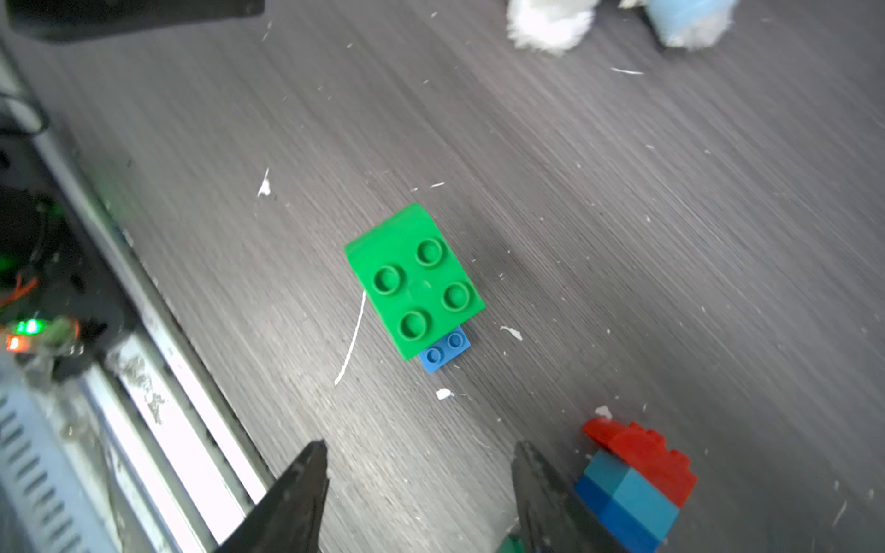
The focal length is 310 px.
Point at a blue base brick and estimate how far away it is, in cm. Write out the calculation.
Pixel: (613, 475)
Edges: (621, 506), (645, 479)
Size in the image = √((645 − 621)² + (506 − 479)²) = 36 px
True size ≈ 1.9 cm
Distance from the camera = focal length × true size / size in the image = 310 × 1.9 / 36 = 16.4 cm
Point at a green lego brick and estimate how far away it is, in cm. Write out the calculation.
Pixel: (410, 273)
Edges: (378, 225), (445, 333)
Size in the image = √((445 − 378)² + (333 − 225)²) = 127 px
True size ≈ 4.1 cm
Distance from the camera = focal length × true size / size in the image = 310 × 4.1 / 127 = 10.0 cm
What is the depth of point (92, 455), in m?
0.20
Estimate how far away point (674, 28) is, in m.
0.21
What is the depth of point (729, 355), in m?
0.21
